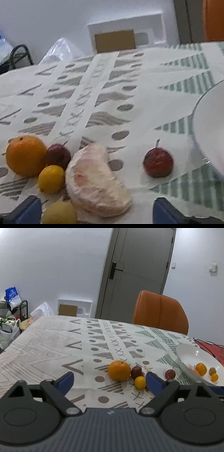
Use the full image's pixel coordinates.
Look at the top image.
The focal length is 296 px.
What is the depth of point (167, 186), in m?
0.227
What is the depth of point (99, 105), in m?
0.353
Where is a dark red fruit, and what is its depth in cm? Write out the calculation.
Location: (58, 156)
Opposite edges: (46, 152), (71, 159)
Size in pixels = sqrt((71 - 46)**2 + (159 - 152)**2) = 26 px
Real size ~ 2.4 cm
Depth = focal length * real size / size in pixels = 296 * 2.4 / 26 = 27.3 cm
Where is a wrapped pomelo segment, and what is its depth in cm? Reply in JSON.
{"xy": [97, 181], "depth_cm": 23.2}
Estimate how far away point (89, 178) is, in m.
0.234
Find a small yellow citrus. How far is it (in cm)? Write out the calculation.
Location: (51, 179)
Opposite edges: (51, 164), (51, 194)
Size in pixels = 194 - 164 = 30 px
Real size ~ 2.6 cm
Depth = focal length * real size / size in pixels = 296 * 2.6 / 30 = 25.7 cm
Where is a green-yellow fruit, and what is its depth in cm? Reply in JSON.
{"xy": [60, 218], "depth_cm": 20.5}
